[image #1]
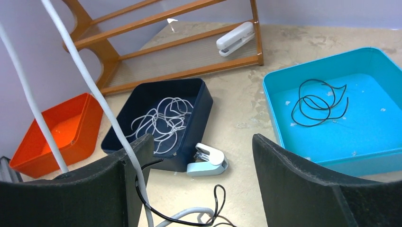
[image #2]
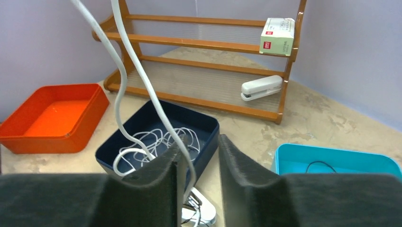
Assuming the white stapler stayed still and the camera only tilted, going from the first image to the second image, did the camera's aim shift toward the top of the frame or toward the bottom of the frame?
toward the top of the frame

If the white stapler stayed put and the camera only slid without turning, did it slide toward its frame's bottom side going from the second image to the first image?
yes

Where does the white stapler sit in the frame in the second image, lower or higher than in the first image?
lower

